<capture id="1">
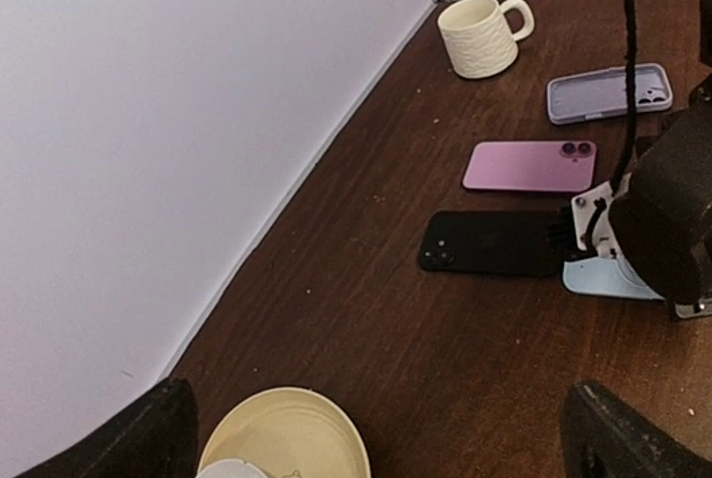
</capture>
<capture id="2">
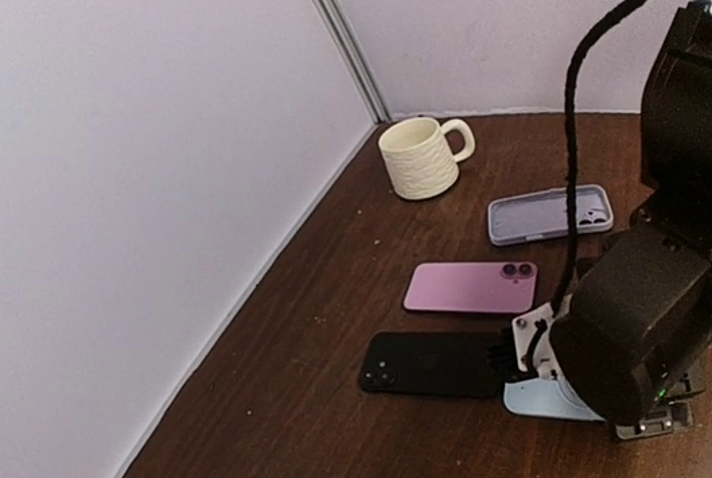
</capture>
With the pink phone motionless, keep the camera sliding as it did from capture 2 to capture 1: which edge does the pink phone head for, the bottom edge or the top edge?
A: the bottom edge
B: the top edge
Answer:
B: the top edge
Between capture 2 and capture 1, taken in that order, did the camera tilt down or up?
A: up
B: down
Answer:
B: down
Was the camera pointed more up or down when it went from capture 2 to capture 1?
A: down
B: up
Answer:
A: down
